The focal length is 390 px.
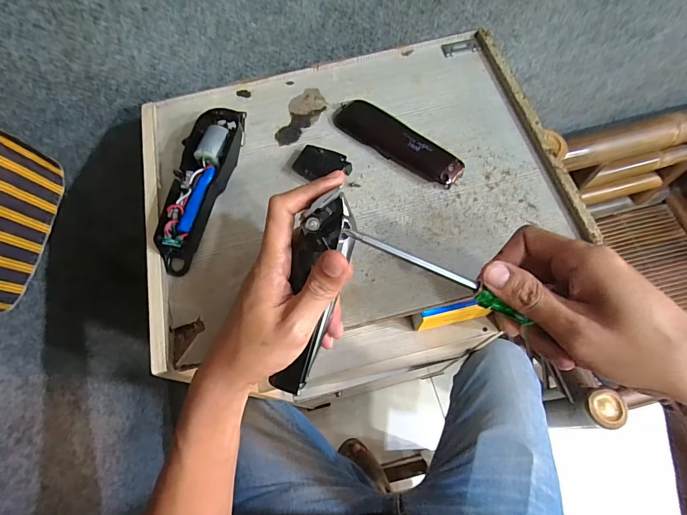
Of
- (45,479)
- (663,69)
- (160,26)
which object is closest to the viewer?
(160,26)

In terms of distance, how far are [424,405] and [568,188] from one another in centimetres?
95.9

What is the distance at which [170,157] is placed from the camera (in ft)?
1.384

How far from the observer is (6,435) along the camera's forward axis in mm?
440

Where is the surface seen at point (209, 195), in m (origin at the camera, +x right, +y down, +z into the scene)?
(-0.126, -0.059, 0.368)

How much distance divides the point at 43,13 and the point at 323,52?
0.280m

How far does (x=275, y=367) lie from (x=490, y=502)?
0.440 m

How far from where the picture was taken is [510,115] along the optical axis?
40.5cm

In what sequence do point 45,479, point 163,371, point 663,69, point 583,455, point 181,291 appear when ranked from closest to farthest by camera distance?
point 163,371 → point 181,291 → point 45,479 → point 663,69 → point 583,455

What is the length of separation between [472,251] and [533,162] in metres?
0.117

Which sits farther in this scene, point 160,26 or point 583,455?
point 583,455

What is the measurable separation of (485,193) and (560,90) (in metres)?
0.408

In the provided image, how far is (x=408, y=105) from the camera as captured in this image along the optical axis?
0.418 meters

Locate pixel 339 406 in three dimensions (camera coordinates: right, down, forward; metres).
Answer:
(-0.013, 0.440, 1.152)

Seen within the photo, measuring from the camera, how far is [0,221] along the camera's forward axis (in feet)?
0.970

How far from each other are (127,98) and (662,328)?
54.8 cm

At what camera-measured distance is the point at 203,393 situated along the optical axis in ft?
0.928

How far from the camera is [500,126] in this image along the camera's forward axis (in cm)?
40.2

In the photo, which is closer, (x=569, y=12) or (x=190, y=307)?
(x=190, y=307)

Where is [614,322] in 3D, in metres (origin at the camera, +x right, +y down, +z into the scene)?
(0.153, 0.037, 0.222)

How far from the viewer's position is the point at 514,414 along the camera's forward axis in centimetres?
62.2

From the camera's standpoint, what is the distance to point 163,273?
361 millimetres

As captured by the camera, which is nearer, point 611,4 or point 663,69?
point 611,4
